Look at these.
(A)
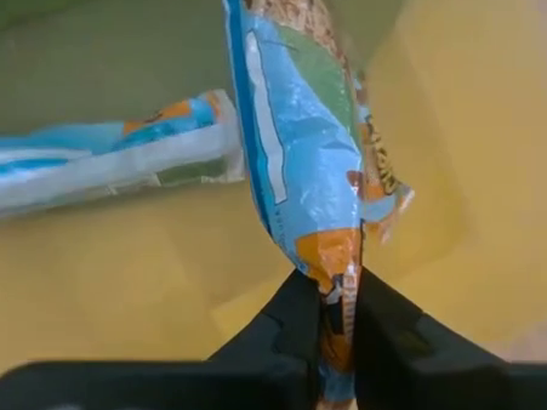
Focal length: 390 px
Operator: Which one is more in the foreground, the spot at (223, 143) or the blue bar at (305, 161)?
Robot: the blue bar at (305, 161)
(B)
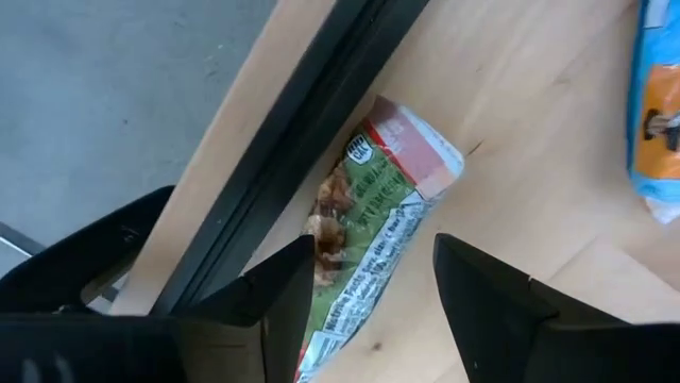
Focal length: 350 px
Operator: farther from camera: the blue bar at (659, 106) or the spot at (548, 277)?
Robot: the spot at (548, 277)
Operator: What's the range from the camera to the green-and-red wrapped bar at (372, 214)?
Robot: 10.3 centimeters
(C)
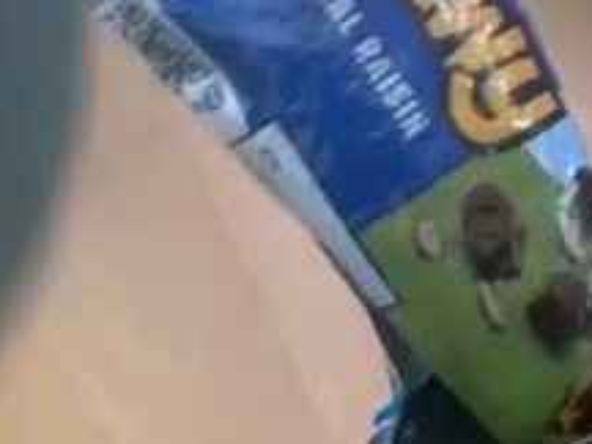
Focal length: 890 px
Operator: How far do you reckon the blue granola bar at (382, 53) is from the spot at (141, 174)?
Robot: 22.2 centimeters
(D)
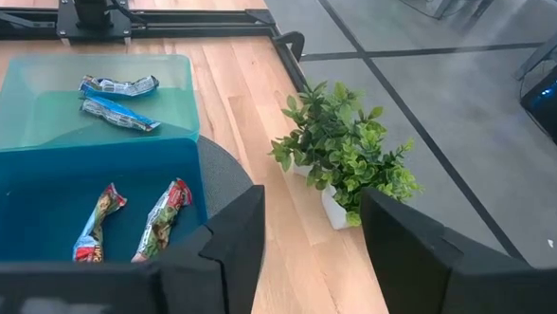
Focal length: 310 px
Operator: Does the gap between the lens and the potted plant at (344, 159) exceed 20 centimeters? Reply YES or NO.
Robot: YES
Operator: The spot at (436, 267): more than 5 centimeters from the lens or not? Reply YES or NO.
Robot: YES
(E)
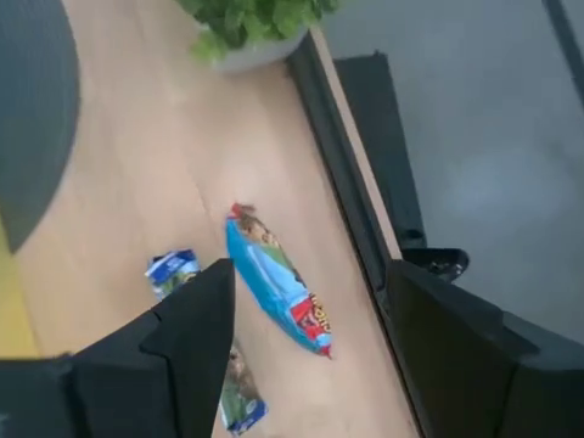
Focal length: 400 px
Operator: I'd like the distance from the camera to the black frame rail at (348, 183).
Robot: 30.9 centimeters
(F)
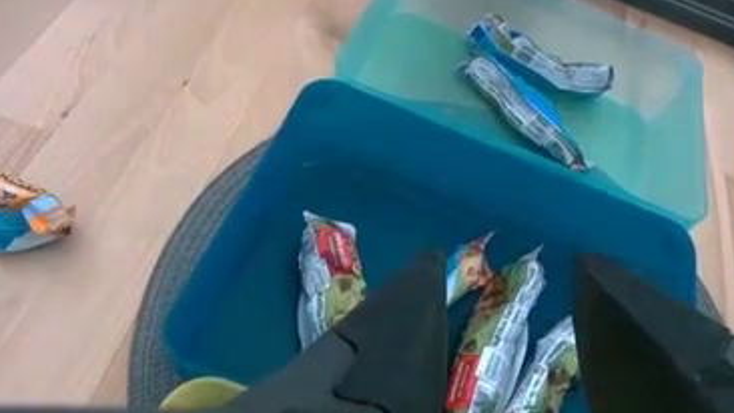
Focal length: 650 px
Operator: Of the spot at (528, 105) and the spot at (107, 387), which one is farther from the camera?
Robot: the spot at (528, 105)
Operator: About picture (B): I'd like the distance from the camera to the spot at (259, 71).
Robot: 10.0 centimeters
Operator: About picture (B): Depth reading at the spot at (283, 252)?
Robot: 9.1 centimeters
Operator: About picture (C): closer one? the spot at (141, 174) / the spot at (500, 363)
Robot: the spot at (500, 363)
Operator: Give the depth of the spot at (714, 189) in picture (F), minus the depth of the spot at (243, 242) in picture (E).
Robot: 23.2 centimeters
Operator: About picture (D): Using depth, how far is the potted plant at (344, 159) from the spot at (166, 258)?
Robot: 35.5 centimeters
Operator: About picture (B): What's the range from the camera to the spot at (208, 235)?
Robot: 11.0 centimeters
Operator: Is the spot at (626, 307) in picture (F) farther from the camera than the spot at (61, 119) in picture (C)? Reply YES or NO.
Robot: NO
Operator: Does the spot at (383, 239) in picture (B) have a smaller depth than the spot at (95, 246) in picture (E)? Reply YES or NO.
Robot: YES
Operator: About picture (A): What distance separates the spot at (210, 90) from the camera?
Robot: 17.8 centimeters
